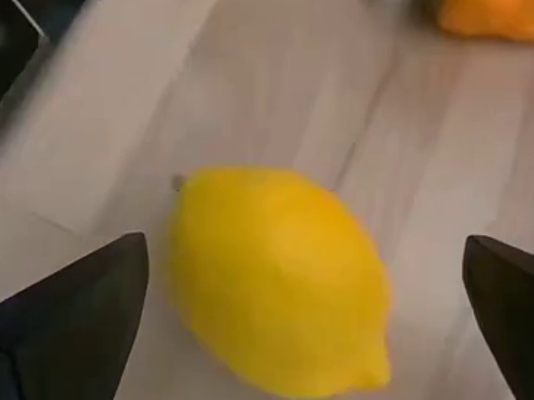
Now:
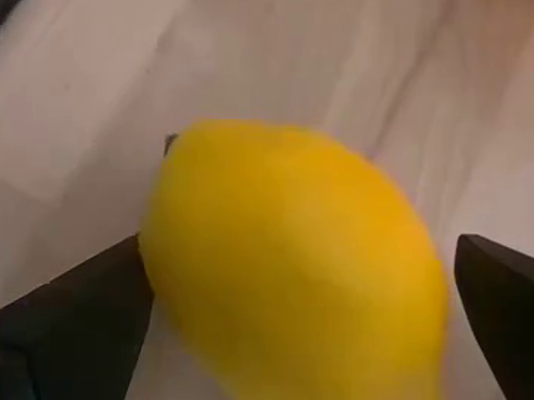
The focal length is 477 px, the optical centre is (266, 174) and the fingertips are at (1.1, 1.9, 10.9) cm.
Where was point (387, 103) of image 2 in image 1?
[348, 140]
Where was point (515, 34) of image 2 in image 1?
[447, 80]
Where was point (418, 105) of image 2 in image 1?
[372, 140]
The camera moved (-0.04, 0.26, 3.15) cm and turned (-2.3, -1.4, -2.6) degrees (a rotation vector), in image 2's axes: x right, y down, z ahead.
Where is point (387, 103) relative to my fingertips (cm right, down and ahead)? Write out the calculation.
In image 1: (348, 140)
Lens distortion: small
Corrected for the turn = (348, 140) rotated by (2.3, 1.4, 2.6) degrees = (362, 125)
Disparity in x = 362 − 387 = -25 px
Pixels from centre = 362 − 266 = 96 px
Depth = (focal length × move right − pixels from centre × move ahead) / disparity = (477 × (-0.04) − 96 × 3.15) / (-25) = (-19.08 − 302.4) / (-25) = -321.48 / (-25) = 12.9 cm
Right of the camera = (x − centre x) × depth / focal length = (387 − 266) × 12.9 / 477 = 3.3 cm
Down from the camera = (y − centre y) × depth / focal length = (103 − 174) × 12.9 / 477 = -1.9 cm
Offset = (right, down, depth) − fingertips = (3.3, -1.9, 12.9) − (1.1, 1.9, 10.9) = (2.2, -3.8, 2.0) cm
Would the fingertips close on that exact spot? no
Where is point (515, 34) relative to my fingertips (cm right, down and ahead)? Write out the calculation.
In image 1: (447, 80)
Lens distortion: small
Corrected for the turn = (447, 80) rotated by (2.3, 1.4, 2.6) degrees = (467, 68)
Disparity in x = 467 − 515 = -48 px
Pixels from centre = 467 − 266 = 201 px
Depth = (focal length × move right − pixels from centre × move ahead) / disparity = (477 × (-0.04) − 201 × 3.15) / (-48) = (-19.08 − 633.15) / (-48) = -652.23 / (-48) = 13.6 cm
Right of the camera = (x − centre x) × depth / focal length = (515 − 266) × 13.6 / 477 = 7.1 cm
Down from the camera = (y − centre y) × depth / focal length = (34 − 174) × 13.6 / 477 = -4.0 cm
Offset = (right, down, depth) − fingertips = (7.1, -4.0, 13.6) − (1.1, 1.9, 10.9) = (6.0, -5.9, 2.7) cm
Would the fingertips close on that exact spot? no
